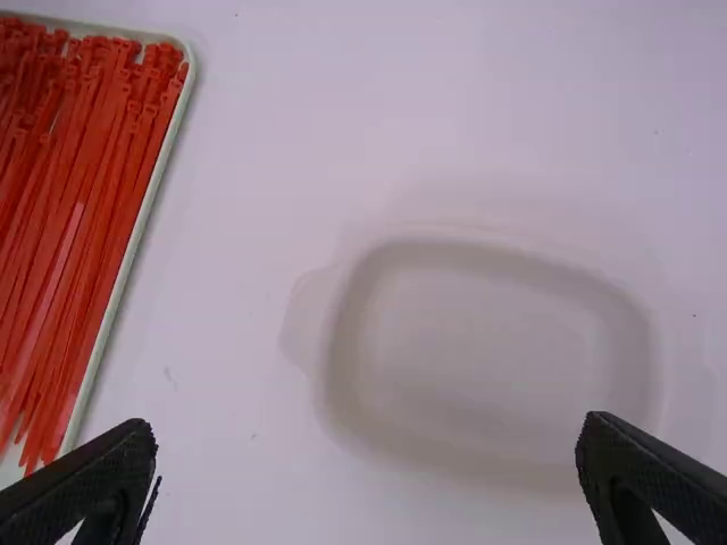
Input: Which of the two, the white dish at (489,352) or point (59,470), is further from the camera? Tell me briefly.
Output: I think the white dish at (489,352).
Input: I'm checking: point (702,93) further than 10 centimetres from the camera? Answer yes or no.
Output: yes
Input: Distance from camera to point (194,111): does it exceed 70 centimetres? Answer yes or no.
Output: no
Input: What is the true 3D distance from the white dish at (489,352) to point (284,288) (cm)? Tell me briefly.
Output: 14.4 centimetres or so.
Input: What depth would a depth sensor at the camera report for point (284,288) (cm)? Tell me briefly.
Output: Close to 31.3 centimetres.
